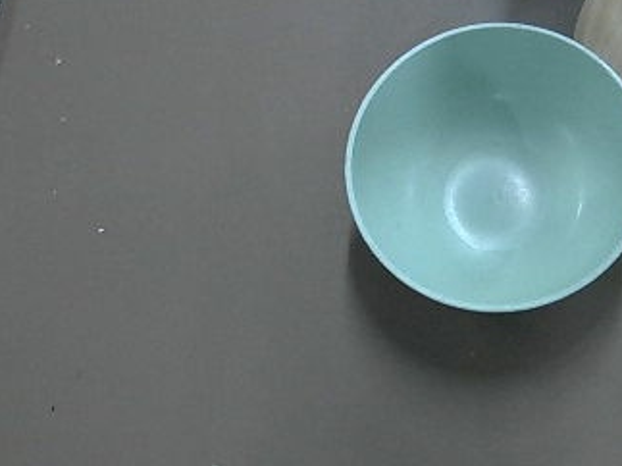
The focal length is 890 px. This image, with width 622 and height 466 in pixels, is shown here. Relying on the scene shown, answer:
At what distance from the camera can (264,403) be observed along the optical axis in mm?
439

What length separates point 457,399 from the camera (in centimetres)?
41.8

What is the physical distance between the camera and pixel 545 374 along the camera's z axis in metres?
0.412

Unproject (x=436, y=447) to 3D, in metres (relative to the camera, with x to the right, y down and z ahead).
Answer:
(0.059, 0.101, 0.415)

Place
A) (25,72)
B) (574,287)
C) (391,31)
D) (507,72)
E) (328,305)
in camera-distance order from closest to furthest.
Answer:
(574,287), (507,72), (328,305), (391,31), (25,72)

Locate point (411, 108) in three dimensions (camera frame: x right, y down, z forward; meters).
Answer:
(0.047, -0.059, 0.420)

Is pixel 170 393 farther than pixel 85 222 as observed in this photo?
No

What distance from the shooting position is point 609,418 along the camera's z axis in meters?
0.400

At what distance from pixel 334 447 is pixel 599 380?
0.130 metres

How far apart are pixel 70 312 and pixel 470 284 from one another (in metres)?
0.207

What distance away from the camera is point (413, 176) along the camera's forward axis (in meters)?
0.429

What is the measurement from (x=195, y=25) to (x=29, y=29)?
0.095 m

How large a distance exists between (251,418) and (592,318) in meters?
0.172

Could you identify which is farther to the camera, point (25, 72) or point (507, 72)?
point (25, 72)

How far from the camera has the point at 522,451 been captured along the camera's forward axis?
405mm

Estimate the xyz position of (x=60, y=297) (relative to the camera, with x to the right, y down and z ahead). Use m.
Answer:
(-0.127, 0.033, 0.477)

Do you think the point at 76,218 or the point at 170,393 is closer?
the point at 170,393

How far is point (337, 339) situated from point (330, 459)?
2.25 inches

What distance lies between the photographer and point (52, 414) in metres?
0.462

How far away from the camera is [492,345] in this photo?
1.382 feet

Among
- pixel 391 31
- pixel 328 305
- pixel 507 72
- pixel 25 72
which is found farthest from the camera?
pixel 25 72

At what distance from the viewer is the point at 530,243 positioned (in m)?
0.419

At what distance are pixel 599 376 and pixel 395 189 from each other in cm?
13.1
